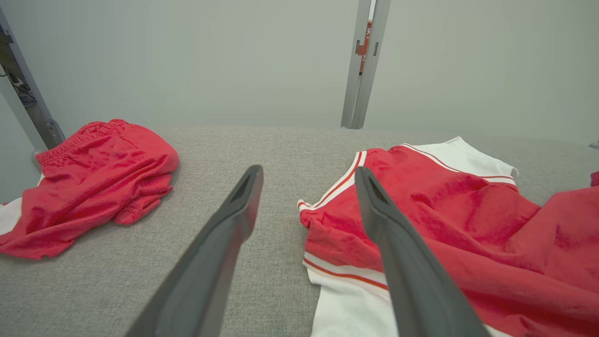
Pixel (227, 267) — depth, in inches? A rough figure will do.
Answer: approximately 3 inches
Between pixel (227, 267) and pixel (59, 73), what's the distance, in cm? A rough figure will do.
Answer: approximately 93 centimetres
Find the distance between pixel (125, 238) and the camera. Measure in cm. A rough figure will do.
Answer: approximately 21 centimetres
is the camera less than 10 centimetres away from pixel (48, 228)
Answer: no
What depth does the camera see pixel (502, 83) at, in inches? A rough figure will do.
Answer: approximately 26 inches
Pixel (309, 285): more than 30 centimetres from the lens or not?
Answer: no
